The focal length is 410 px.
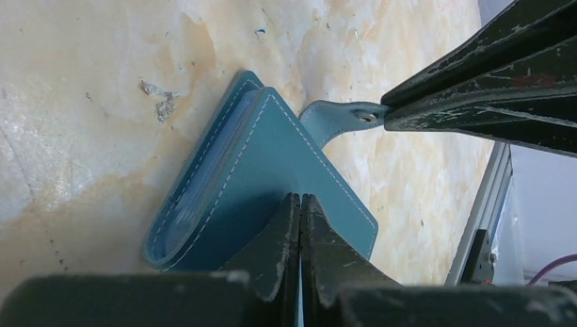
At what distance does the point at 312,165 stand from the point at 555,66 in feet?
0.29

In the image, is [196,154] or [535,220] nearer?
[196,154]

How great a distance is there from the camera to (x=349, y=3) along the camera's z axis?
22.4cm

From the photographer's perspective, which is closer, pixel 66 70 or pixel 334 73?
pixel 66 70

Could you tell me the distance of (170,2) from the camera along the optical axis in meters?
0.13

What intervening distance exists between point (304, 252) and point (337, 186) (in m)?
0.09

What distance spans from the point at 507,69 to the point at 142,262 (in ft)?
0.41

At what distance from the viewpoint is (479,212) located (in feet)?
1.52

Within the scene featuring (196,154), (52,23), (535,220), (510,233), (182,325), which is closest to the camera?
(182,325)

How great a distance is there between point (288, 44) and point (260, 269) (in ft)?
0.41

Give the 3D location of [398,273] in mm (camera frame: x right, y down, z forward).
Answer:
(77, 77, 283)

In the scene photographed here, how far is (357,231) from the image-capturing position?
0.19 meters

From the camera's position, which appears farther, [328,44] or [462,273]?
[462,273]

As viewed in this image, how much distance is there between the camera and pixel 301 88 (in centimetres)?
18.9

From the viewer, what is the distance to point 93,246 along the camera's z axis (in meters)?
0.11

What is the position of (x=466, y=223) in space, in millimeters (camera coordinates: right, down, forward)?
(188, 63, 424)

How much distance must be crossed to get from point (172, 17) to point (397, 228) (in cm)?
20.9

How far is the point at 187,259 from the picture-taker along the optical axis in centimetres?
11.6

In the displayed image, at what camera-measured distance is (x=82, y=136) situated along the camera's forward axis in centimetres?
11.1

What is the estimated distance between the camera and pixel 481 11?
49.5 cm

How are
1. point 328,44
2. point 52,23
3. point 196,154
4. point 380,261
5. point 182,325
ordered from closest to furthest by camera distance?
point 182,325 < point 52,23 < point 196,154 < point 328,44 < point 380,261

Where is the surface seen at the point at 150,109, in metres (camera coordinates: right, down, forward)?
(-0.043, -0.017, 0.127)
